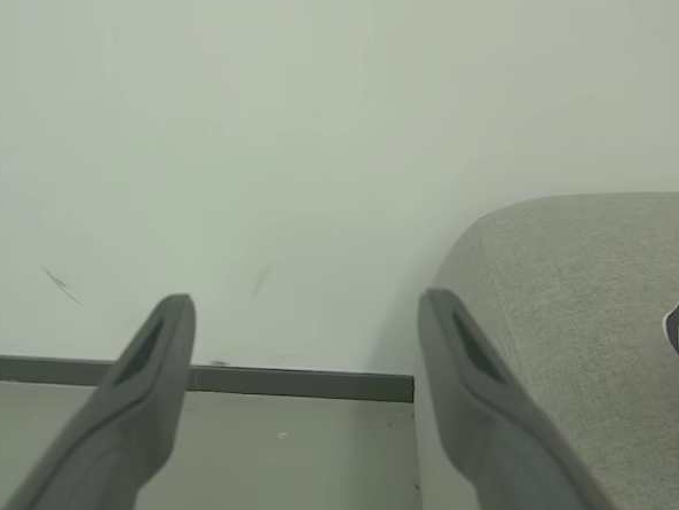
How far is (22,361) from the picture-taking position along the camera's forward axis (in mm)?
764

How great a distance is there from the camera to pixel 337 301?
0.67 metres

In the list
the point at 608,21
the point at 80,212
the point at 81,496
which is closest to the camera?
the point at 81,496

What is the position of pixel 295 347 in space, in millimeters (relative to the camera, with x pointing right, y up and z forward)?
(-55, -119, 717)

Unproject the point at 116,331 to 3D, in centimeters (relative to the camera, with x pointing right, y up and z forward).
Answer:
(-29.7, -10.2, 72.1)

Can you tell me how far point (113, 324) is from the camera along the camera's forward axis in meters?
0.71

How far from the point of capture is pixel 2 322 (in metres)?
0.72

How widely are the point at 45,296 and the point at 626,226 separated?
0.65m

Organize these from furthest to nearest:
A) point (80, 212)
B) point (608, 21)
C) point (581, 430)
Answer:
point (80, 212) → point (608, 21) → point (581, 430)

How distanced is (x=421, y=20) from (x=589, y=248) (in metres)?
0.23

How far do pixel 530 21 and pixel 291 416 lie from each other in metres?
0.53

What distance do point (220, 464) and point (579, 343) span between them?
490 mm

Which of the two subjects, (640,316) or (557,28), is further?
(557,28)

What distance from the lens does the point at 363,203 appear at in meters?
0.59

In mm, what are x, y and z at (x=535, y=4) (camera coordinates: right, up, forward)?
(155, 200, 479)

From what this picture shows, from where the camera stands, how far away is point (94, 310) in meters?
0.70

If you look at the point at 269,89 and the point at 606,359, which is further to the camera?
the point at 269,89

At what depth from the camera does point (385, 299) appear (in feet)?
2.17

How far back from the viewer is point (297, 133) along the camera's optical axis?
1.817ft

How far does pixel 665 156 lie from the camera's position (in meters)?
0.54

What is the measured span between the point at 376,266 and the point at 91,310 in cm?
37.4

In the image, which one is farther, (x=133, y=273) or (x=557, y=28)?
(x=133, y=273)

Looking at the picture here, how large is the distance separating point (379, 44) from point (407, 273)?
246 mm
